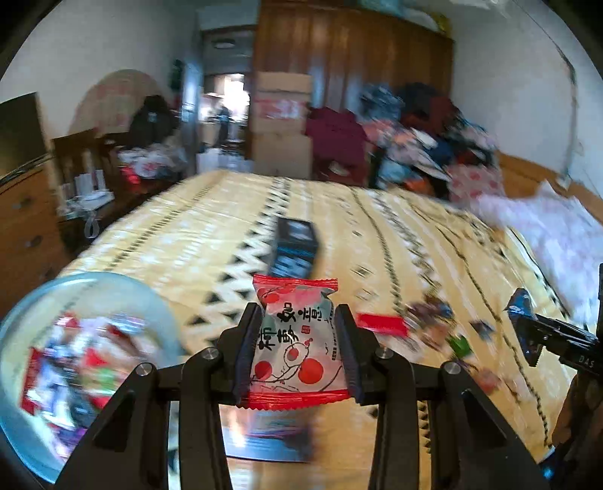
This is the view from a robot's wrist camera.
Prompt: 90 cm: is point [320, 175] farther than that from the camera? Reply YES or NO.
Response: YES.

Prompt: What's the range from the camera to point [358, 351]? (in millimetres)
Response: The distance from the camera to point [358, 351] is 80 mm.

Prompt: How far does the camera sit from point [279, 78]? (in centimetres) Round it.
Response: Measured from the camera, point [279, 78] is 138 cm away.

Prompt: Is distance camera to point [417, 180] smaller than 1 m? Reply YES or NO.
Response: NO.

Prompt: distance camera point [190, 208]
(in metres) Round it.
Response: Measured from the camera, point [190, 208] is 0.80 m away.

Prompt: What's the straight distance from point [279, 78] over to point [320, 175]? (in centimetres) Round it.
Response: The segment joining point [279, 78] and point [320, 175] has a length of 84 cm.

